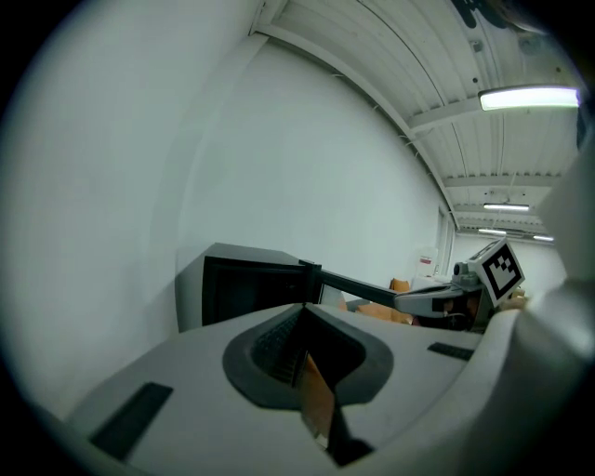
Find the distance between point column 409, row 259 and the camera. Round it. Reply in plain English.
From the lens, point column 409, row 259 is about 168 centimetres away.
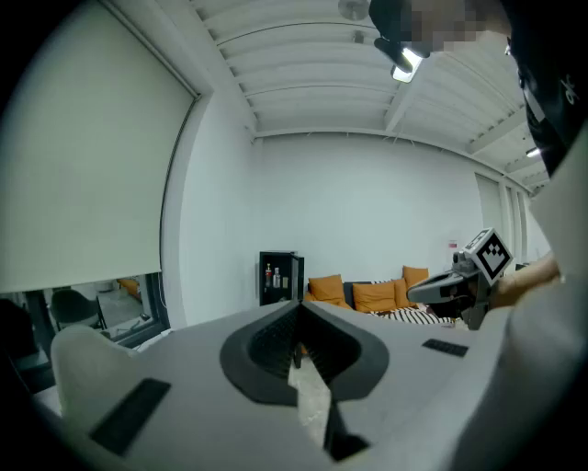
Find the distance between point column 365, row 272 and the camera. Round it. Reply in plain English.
From the lens, point column 365, row 272 is about 161 centimetres away.
